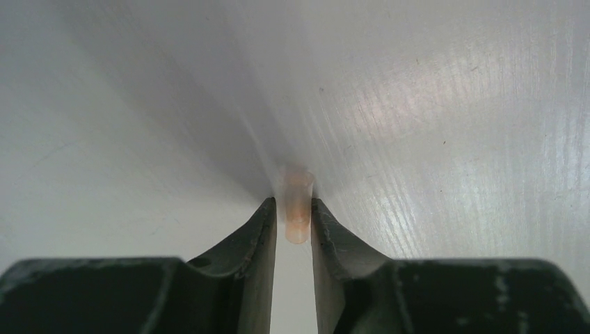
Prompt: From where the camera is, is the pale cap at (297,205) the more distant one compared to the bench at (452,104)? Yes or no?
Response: Yes

